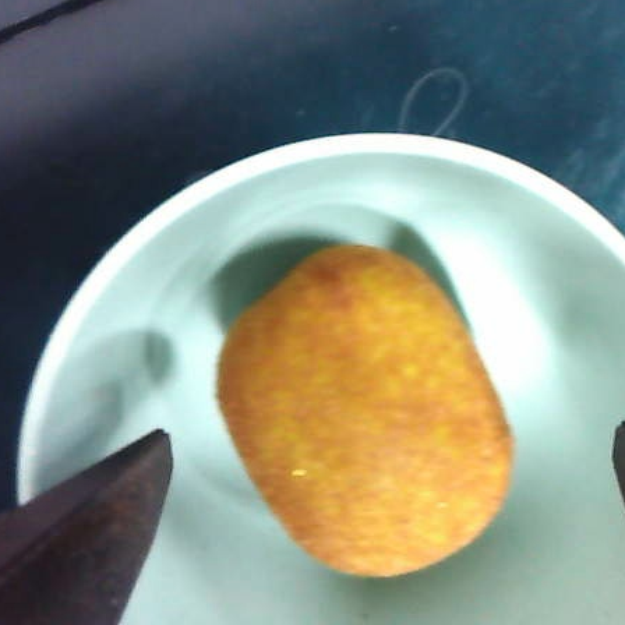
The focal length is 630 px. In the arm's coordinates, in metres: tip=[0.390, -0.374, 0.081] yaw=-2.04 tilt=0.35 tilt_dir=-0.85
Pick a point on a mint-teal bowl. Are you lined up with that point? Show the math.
Mint-teal bowl: pixel (595, 306)
Spot straight below the gripper: (400, 441)
Error right in the picture: about 0.043 m
Error up in the picture: about 0.026 m
Picture right, in the arm's axes = (cos(yaw), sin(yaw)) = (cos(-2.04), sin(-2.04)) = (-0.452, -0.892)
Picture up, in the arm's axes = (-sin(yaw), cos(yaw)) = (0.892, -0.452)
Move = error right * picture right + error up * picture up = 0.043 * (-0.452, -0.892) + 0.026 * (0.892, -0.452) = (0.004, -0.050) m
New position = tip + move = (0.390, -0.374) + (0.004, -0.050) = (0.394, -0.424) m
Distance to move = sqrt(0.004^2 + (-0.050)^2) = 0.050 m
Lined up (within 0.02 m)? 0.050 >= 0.02, so no
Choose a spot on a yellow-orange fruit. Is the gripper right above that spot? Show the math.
Yellow-orange fruit: pixel (364, 408)
Spot straight below the gripper: (400, 441)
Error right in the picture: about -0.007 m
Error up in the picture: about 0.008 m
Picture right, in the arm's axes = (cos(yaw), sin(yaw)) = (cos(-2.04), sin(-2.04)) = (-0.452, -0.892)
Picture up, in the arm's axes = (-sin(yaw), cos(yaw)) = (0.892, -0.452)
Move = error right * picture right + error up * picture up = -0.007 * (-0.452, -0.892) + 0.008 * (0.892, -0.452) = (0.010, 0.003) m
New position = tip + move = (0.390, -0.374) + (0.010, 0.003) = (0.400, -0.371) m
Distance to move = sqrt(0.010^2 + 0.003^2) = 0.010 m
Lined up (within 0.02 m)? 0.010 < 0.02, so yes
